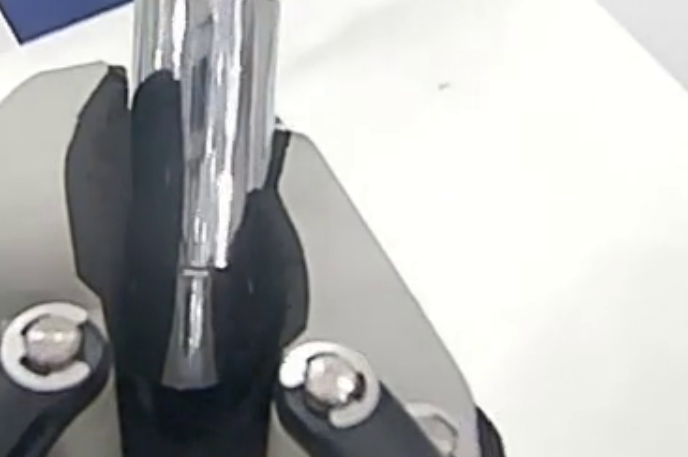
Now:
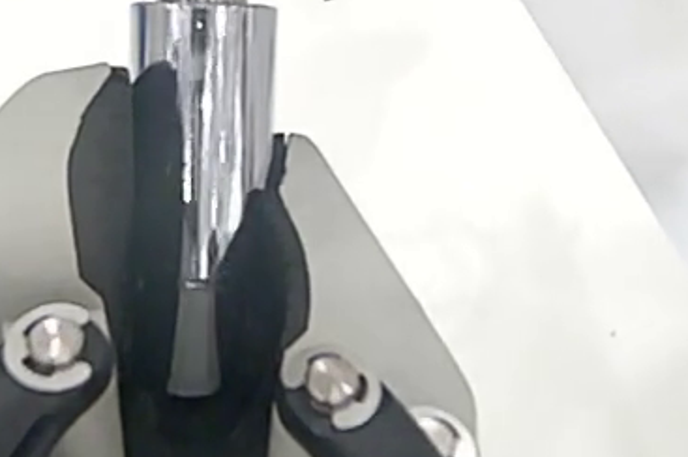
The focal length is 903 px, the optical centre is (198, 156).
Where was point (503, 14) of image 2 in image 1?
[635, 71]
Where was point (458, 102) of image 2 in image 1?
[595, 165]
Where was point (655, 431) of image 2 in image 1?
out of view
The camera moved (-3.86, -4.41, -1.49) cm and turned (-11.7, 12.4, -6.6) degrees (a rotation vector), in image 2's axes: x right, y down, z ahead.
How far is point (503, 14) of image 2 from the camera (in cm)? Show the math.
In image 1: (635, 71)
Lens distortion: small
Corrected for the turn = (635, 71) rotated by (11.7, -12.4, 6.6) degrees = (440, -69)
Disparity in y = -69 - 14 = -83 px
Pixels from centre = -69 - 156 = -225 px
Depth = (focal length * move down - pixels from centre * move ahead) / disparity = (903 * (-4.41) - (-225) * (-1.49)) / (-83) = (-3982.23 - 335.25) / (-83) = -4317.48 / (-83) = 52.0 cm
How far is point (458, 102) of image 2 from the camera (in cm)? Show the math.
In image 1: (595, 165)
Lens distortion: small
Corrected for the turn = (595, 165) rotated by (11.7, -12.4, 6.6) degrees = (390, 16)
Disparity in y = 16 - 102 = -86 px
Pixels from centre = 16 - 156 = -140 px
Depth = (focal length * move down - pixels from centre * move ahead) / disparity = (903 * (-4.41) - (-140) * (-1.49)) / (-86) = (-3982.23 - 208.6) / (-86) = -4190.83 / (-86) = 48.7 cm
